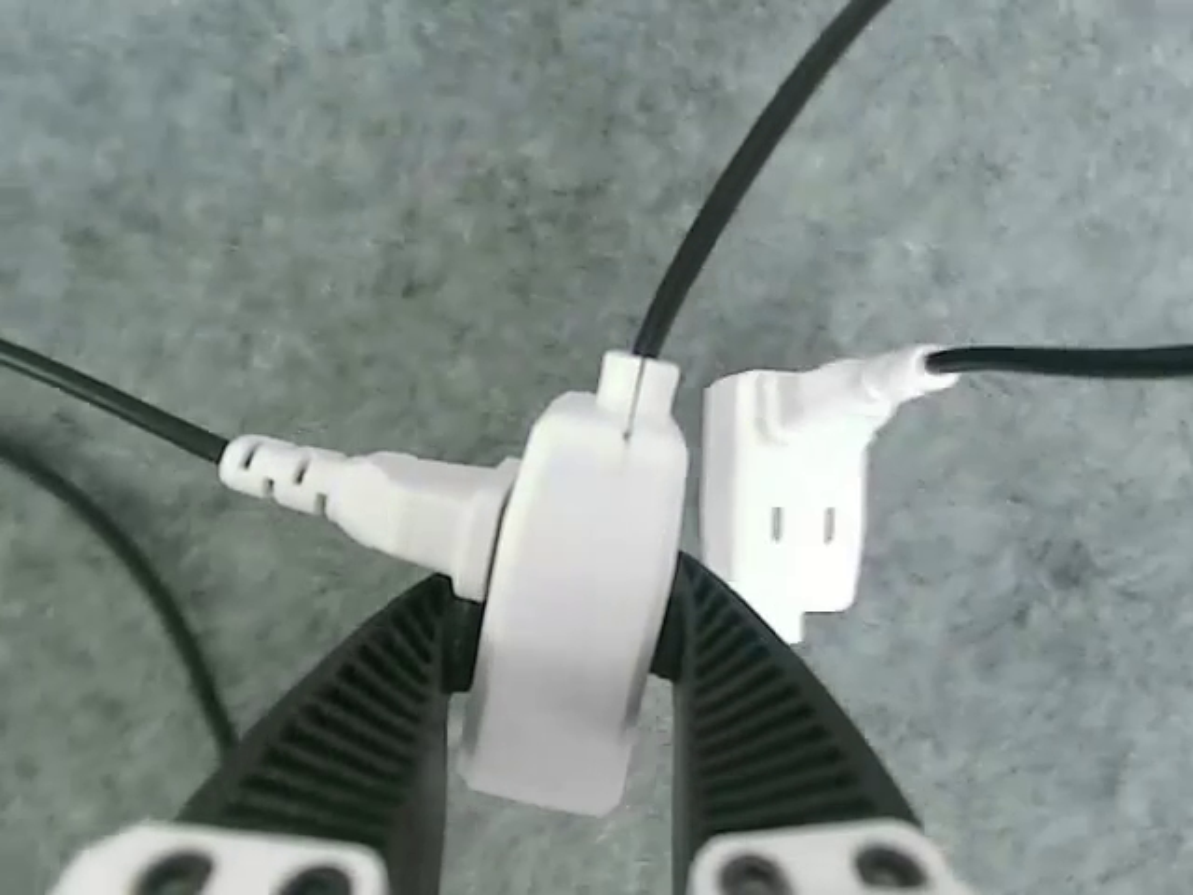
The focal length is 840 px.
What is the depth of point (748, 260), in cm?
19.6
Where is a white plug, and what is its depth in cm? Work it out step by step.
Location: (789, 437)
Endpoints: (704, 421), (865, 497)
Span in pixels = √((865 − 704)² + (497 − 421)²) = 178 px
Actual span ≈ 3.7 cm
Distance = focal length × actual span / span in pixels = 840 × 3.7 / 178 = 17.5 cm
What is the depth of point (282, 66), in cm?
17.1
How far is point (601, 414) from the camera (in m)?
0.116
